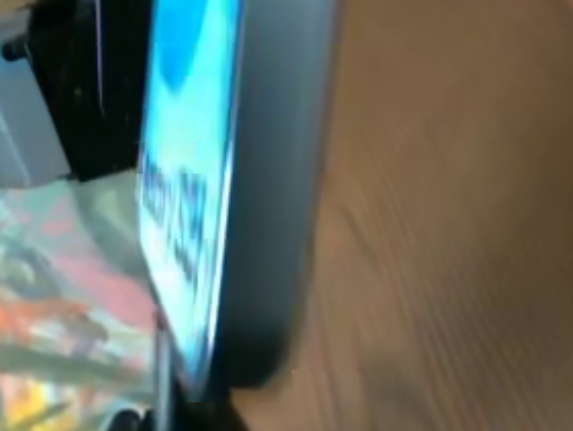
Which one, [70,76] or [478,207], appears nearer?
[70,76]

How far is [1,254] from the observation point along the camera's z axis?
0.96 metres

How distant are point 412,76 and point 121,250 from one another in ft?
2.06

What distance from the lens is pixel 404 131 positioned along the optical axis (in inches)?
19.03

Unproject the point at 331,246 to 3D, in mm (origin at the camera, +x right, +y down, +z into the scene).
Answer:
(31, 23, 517)

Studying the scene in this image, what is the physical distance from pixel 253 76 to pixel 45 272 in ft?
3.38

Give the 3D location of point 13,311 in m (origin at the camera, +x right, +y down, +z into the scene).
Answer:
(-0.453, 0.160, 1.041)

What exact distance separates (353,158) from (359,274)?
0.10 m

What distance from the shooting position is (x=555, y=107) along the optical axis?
1.230 feet

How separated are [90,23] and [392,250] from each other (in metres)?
0.29

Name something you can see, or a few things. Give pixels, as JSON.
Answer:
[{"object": "connector", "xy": [166, 382]}]

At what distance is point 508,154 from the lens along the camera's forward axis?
15.42 inches

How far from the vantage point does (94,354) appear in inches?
44.63

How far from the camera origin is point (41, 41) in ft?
0.67

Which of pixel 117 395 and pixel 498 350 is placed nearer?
pixel 498 350

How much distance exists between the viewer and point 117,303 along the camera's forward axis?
1.06m

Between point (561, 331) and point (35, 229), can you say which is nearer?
point (561, 331)

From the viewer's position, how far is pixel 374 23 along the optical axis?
22.51 inches
